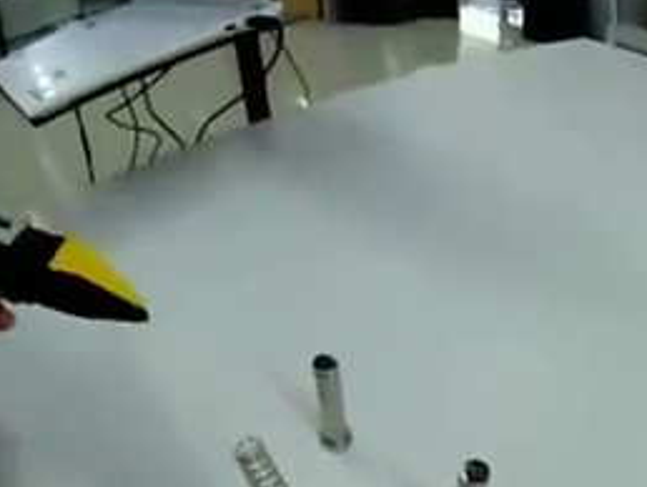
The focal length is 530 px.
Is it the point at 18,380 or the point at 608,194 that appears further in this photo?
the point at 608,194

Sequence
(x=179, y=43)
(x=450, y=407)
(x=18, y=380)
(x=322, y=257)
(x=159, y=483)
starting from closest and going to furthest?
(x=159, y=483) < (x=450, y=407) < (x=18, y=380) < (x=322, y=257) < (x=179, y=43)

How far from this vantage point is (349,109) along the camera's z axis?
65.9 cm

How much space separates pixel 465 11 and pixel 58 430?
5.511 m

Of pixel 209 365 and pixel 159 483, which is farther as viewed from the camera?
pixel 209 365

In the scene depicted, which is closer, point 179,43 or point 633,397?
point 633,397

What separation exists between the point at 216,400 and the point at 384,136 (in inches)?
14.82

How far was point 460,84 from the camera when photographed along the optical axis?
28.60 inches

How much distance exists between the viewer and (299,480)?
0.781ft

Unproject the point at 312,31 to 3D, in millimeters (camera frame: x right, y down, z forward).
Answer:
(-98, -1948, 4612)

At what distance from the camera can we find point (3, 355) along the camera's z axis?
0.331m

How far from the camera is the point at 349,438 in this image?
0.834 ft

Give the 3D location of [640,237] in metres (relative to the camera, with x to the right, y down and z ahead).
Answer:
(0.259, -0.011, 0.381)

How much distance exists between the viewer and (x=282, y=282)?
1.220ft

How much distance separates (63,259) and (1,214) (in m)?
0.044

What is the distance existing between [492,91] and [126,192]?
0.492m

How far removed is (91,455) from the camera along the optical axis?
0.256m

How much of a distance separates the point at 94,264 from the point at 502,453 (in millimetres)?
210

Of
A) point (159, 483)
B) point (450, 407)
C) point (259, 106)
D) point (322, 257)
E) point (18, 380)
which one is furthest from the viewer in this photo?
point (259, 106)

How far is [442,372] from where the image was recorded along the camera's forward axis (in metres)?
0.288

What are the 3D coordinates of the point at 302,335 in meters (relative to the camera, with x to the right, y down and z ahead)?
(-0.013, 0.056, 0.324)

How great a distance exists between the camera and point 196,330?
33.6 centimetres

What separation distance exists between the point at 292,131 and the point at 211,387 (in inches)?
15.08
